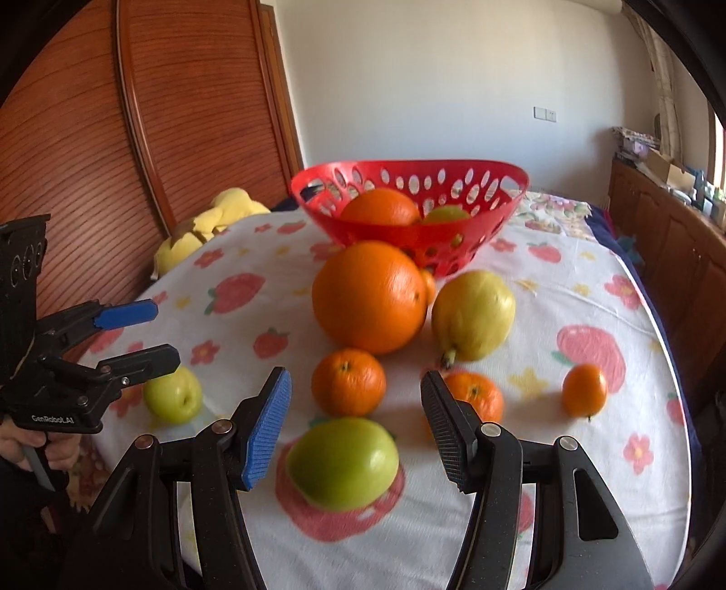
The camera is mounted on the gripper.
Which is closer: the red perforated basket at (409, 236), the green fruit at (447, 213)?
The red perforated basket.
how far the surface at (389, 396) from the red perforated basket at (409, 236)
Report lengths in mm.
Around 113 mm.
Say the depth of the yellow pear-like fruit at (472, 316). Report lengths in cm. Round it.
Around 17 cm.
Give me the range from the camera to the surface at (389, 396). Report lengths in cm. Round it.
Around 18 cm.
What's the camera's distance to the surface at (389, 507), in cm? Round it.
Around 12 cm.
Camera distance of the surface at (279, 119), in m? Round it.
Around 1.09 m.
